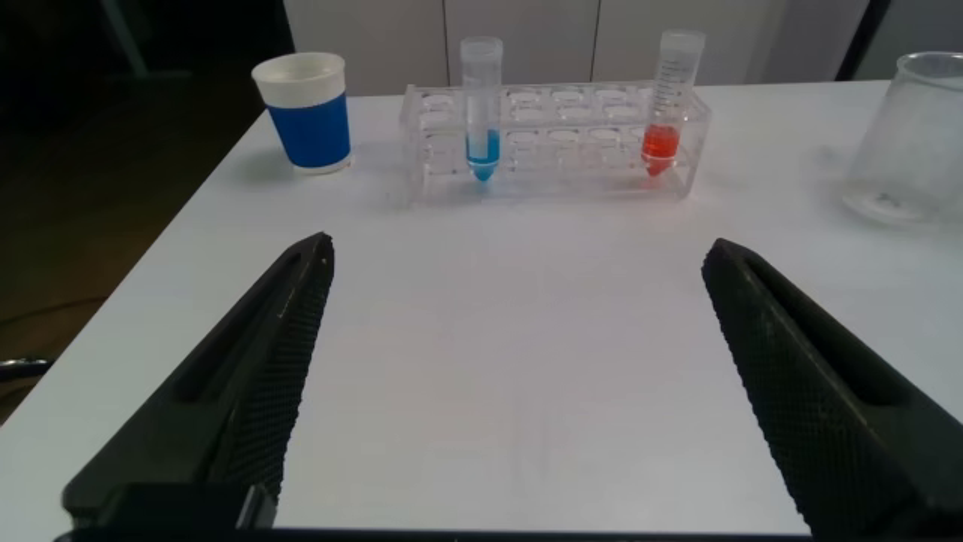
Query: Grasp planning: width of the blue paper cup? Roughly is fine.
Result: 62 millimeters
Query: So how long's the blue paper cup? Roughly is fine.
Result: 108 millimeters
